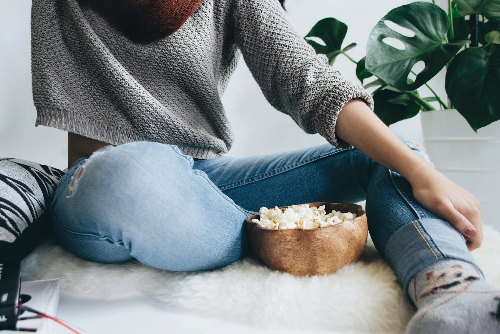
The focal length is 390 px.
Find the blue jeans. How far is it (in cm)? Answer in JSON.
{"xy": [224, 196], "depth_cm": 62.5}
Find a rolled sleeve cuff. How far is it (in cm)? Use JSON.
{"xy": [336, 107], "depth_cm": 68.4}
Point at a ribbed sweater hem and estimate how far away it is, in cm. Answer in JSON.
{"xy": [107, 130], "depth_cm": 80.2}
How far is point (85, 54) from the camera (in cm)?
80.1
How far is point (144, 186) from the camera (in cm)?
52.3
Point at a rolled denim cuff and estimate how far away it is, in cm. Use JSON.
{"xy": [424, 248], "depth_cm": 52.8}
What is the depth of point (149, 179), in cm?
52.7
